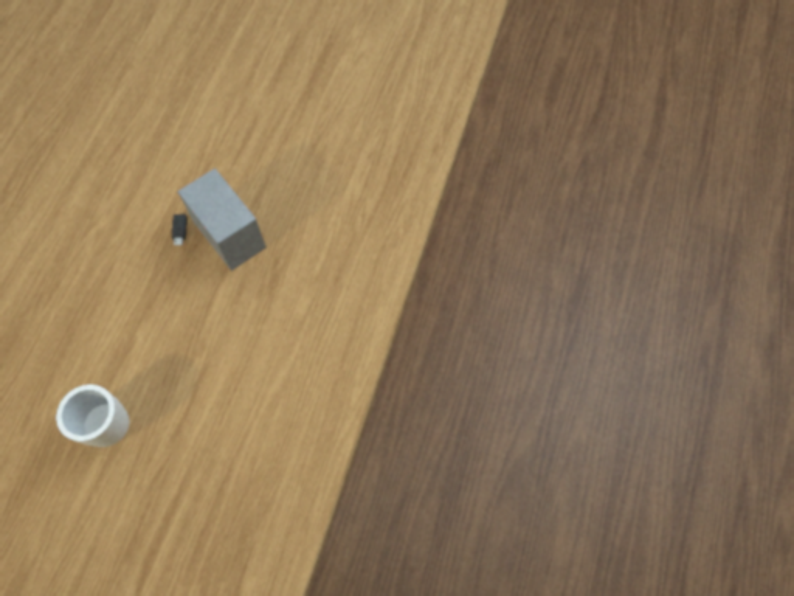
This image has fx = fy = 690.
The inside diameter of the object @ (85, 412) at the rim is 0.04 m.
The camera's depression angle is 67 degrees.
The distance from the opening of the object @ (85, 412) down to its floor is 0.04 m.
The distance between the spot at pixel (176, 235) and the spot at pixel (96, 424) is 0.19 m.
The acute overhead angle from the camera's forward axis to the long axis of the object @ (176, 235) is 4 degrees.
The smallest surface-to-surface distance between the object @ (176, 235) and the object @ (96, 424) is 0.16 m.
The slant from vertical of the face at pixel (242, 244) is 0 degrees.
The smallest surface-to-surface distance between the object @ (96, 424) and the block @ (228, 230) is 0.16 m.
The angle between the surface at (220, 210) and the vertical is 90 degrees.
